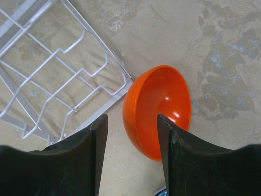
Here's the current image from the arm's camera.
Compared with the jaws, is the orange-red bowl located at (163, 94) on the left or the right?
Answer:
right
How far across, left or right, is the dish rack located at (106, 102) from the jaws? Report lengths in m.
Answer:
0.041 left
Robot self-check: advance 0.04 m in gripper direction; still short of the dish rack located at (106, 102)? Yes or no?
Answer:
yes
